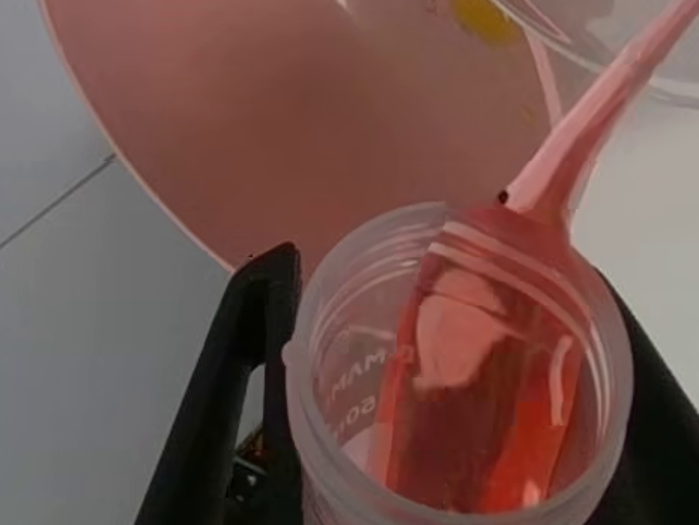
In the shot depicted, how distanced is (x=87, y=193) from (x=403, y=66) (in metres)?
0.212

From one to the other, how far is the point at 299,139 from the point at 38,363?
0.255m

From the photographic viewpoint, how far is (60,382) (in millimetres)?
509

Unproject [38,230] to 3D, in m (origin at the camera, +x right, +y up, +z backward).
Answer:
(-0.137, 0.013, -0.425)

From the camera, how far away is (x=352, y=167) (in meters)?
0.285

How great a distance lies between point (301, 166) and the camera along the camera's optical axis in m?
0.287

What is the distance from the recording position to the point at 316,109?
0.288 m

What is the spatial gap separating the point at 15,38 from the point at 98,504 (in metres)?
0.375

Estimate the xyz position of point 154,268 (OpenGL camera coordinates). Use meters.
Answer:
(-0.108, -0.004, -0.536)

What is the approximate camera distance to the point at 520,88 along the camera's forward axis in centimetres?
25.8

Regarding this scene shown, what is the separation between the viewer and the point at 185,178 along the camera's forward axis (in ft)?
0.923

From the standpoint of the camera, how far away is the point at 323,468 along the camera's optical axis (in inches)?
3.45

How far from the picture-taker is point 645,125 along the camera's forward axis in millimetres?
263

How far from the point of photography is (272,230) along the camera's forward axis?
28.1 centimetres

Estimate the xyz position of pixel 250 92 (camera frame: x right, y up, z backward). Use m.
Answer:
(-0.029, 0.049, -0.286)
